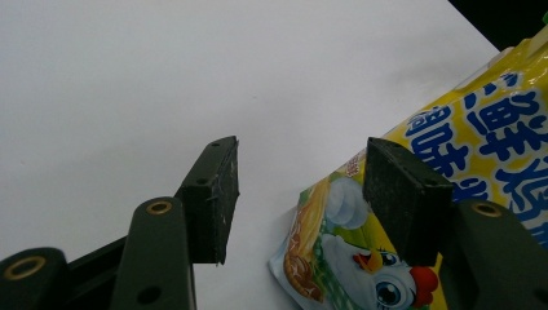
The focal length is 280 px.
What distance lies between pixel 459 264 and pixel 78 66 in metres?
0.252

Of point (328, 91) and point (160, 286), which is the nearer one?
point (160, 286)

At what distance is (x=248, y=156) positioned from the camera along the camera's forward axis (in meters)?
0.221

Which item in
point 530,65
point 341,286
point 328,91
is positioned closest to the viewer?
point 530,65

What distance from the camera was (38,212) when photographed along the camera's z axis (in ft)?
0.508

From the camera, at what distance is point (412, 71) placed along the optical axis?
37.0cm

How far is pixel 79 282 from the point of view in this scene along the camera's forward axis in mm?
62

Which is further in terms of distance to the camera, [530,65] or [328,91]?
[328,91]

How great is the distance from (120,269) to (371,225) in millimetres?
108

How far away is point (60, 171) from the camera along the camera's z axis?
16.9 cm

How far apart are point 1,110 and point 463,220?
244 mm

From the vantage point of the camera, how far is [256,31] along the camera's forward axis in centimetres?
29.7

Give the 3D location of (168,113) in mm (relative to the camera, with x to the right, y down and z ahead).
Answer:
(-81, -32, 214)

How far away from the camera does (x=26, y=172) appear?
6.39 inches

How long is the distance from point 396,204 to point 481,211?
0.068 feet

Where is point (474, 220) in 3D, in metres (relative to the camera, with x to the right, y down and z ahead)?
(0.047, 0.015, 0.065)

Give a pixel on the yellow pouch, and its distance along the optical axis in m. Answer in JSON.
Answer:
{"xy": [491, 147], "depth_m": 0.104}

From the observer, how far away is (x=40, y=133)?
0.175m
